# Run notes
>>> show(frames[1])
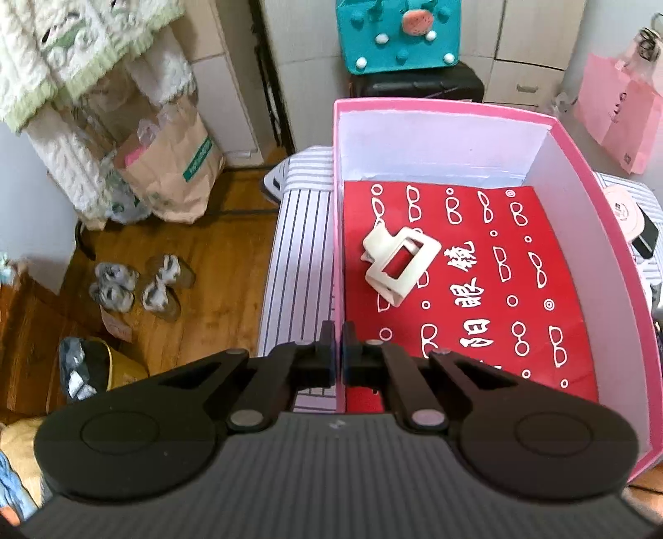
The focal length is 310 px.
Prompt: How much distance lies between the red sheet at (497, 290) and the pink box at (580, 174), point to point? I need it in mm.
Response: 126 millimeters.

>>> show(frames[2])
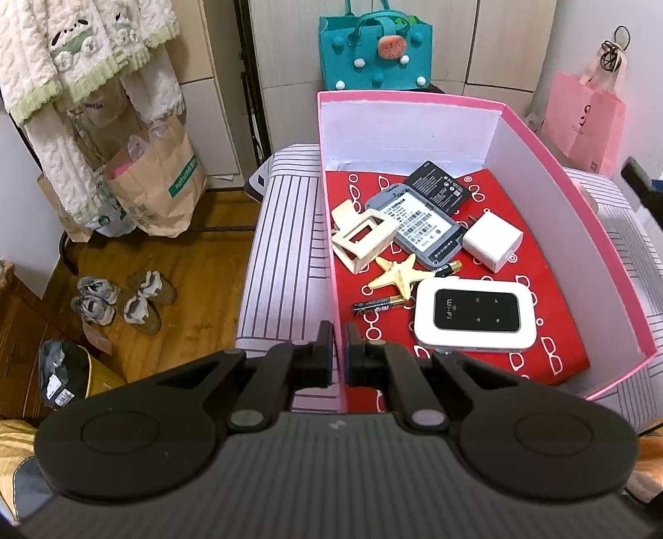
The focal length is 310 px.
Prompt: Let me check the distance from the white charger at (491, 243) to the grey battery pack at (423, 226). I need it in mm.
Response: 67 millimeters.

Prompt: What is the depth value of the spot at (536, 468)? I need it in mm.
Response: 37 millimeters.

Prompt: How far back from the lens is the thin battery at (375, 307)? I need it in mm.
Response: 239 millimeters.

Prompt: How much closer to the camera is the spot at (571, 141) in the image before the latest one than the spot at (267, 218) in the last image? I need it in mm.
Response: 121 millimeters.

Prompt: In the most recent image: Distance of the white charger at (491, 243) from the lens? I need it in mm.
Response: 245 millimeters.

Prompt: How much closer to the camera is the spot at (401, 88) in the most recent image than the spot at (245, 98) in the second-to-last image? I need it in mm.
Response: 241 millimeters.

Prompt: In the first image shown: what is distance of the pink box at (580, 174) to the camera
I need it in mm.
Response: 191 millimeters.

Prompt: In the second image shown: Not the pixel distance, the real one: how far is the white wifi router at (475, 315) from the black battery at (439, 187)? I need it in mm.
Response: 152 millimeters.

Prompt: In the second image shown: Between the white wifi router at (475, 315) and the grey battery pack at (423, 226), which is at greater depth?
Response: The grey battery pack.

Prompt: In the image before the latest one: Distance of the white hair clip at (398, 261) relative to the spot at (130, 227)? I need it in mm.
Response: 1388 millimeters.

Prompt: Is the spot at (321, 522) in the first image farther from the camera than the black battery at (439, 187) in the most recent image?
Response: No.

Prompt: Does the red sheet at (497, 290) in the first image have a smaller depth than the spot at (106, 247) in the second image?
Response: Yes.

